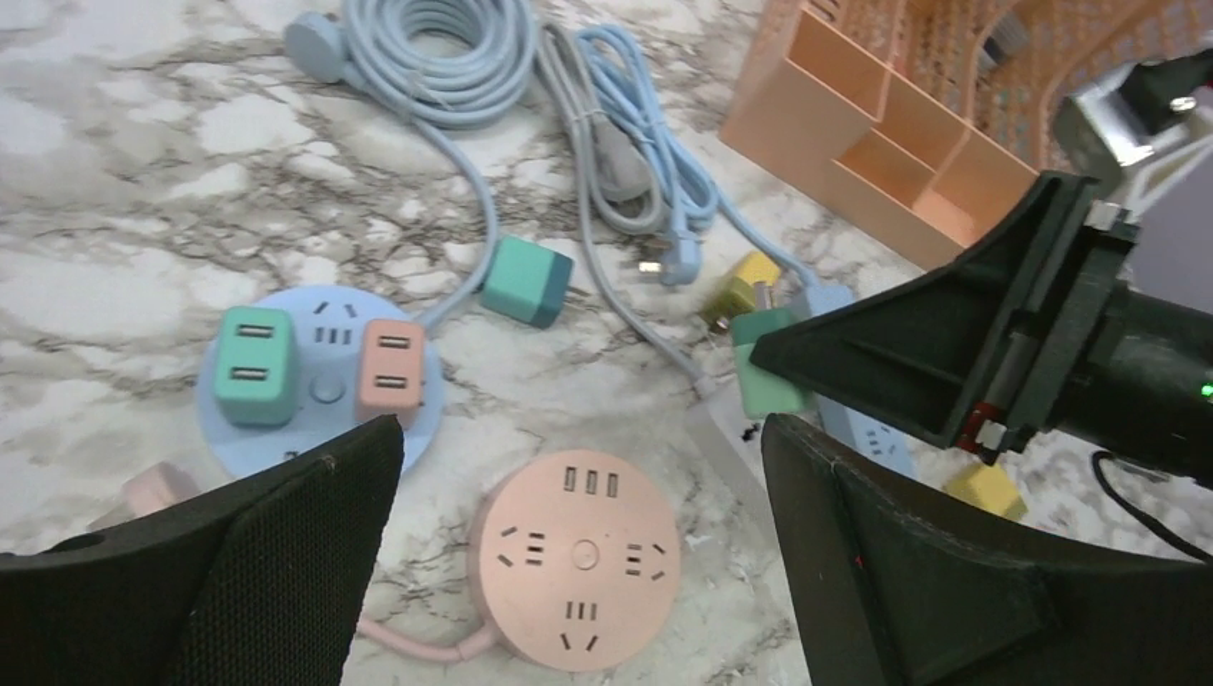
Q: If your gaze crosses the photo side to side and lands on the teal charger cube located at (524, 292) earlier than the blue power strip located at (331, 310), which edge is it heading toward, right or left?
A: Left.
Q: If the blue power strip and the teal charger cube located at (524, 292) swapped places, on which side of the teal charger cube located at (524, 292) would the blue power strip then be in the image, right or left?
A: Right.
